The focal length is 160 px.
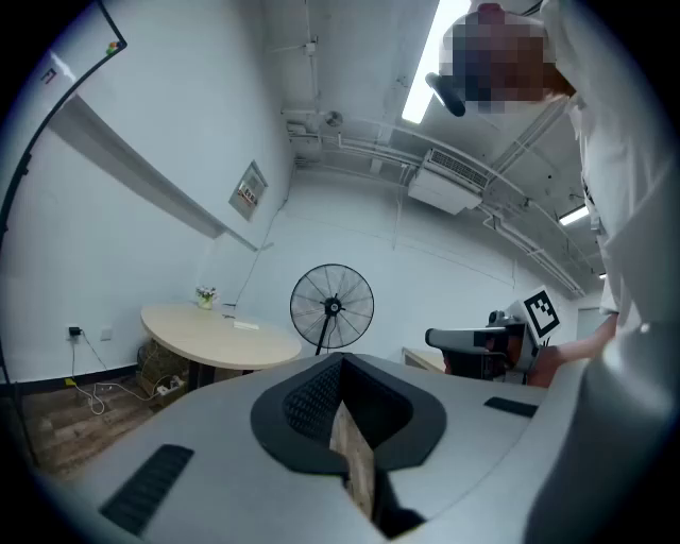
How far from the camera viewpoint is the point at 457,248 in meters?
2.30

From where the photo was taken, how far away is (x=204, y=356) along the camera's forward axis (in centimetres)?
44.0

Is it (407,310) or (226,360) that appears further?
(407,310)

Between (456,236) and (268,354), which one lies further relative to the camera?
(456,236)

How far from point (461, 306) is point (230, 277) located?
328.4 centimetres

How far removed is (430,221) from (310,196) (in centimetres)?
198.0

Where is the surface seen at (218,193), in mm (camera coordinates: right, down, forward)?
(-1090, -693, 1153)

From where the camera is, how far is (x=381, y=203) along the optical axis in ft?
7.81

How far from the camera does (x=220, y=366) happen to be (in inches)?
17.96

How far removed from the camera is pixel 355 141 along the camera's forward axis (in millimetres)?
1833

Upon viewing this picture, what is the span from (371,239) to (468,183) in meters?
1.58

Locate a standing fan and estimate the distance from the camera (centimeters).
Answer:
(332, 307), 154.3 centimeters

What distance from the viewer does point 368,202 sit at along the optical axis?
2.38 meters

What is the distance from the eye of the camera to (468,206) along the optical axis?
1.97 m

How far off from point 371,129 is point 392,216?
4.178 ft

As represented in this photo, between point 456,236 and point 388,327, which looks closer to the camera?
point 388,327

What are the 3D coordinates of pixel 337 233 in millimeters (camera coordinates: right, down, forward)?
(-40, -545, 2264)

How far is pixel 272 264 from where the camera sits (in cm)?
214.6

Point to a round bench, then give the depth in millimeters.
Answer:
(218, 334), 689 millimeters
